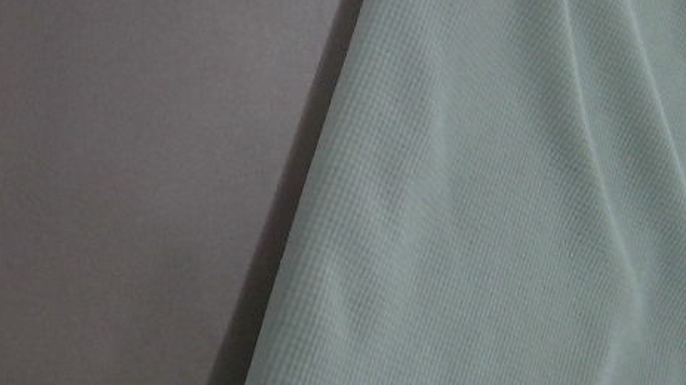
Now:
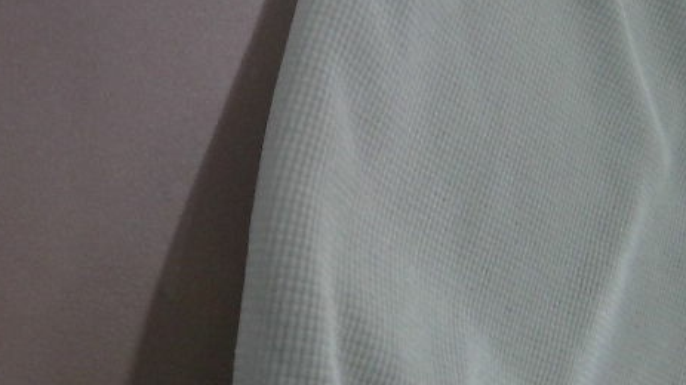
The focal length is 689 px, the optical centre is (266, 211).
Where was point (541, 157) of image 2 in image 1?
[521, 314]
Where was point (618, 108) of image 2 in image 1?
[593, 260]
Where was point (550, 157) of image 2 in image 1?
[529, 313]
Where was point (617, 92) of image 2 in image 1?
[592, 246]
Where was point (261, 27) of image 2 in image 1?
[272, 231]
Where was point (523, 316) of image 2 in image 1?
out of view
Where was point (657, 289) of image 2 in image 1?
out of view
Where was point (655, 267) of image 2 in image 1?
out of view
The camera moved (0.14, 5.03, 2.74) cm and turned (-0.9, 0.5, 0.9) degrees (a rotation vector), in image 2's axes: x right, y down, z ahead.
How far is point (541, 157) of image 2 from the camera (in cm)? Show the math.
Same point in image 1: (521, 314)
Lens distortion: small
With the camera's turn undone = (521, 314) rotated by (0.9, -0.5, -0.9) degrees = (515, 299)
Shift in y = 299 - 157 = 142 px
Pixels from centre = 299 - 211 = 88 px
Depth = (focal length · move down - pixels from centre · move ahead) / shift = (689 · 5.03 - 88 · 2.74) / 142 = (3465.67 - 241.12) / 142 = 3224.55 / 142 = 22.7 cm
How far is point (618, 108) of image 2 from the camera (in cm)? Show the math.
Same point in image 1: (593, 260)
Lens distortion: small
With the camera's turn undone = (593, 260) rotated by (0.9, -0.5, -0.9) degrees = (586, 244)
Shift in y = 244 - 108 = 136 px
Pixels from centre = 244 - 211 = 33 px
Depth = (focal length · move down - pixels from centre · move ahead) / shift = (689 · 5.03 - 33 · 2.74) / 136 = (3465.67 - 90.42) / 136 = 3375.25 / 136 = 24.8 cm
